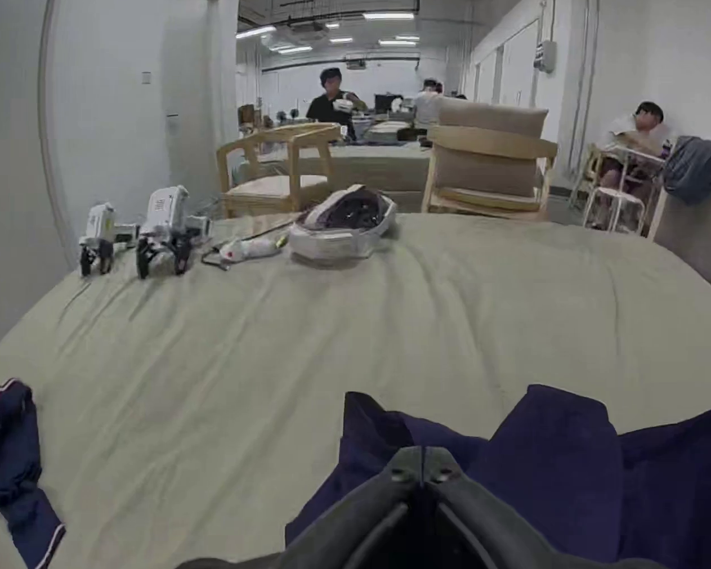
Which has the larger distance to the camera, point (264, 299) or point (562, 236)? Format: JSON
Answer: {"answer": "point (562, 236)"}
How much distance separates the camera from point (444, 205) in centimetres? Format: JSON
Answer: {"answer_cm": 134.2}
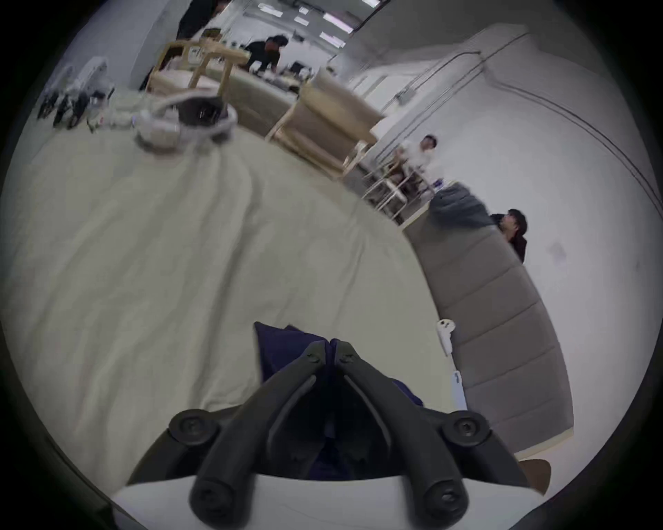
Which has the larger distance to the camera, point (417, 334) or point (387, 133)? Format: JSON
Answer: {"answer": "point (387, 133)"}
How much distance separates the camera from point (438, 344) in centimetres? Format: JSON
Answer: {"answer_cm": 55.6}
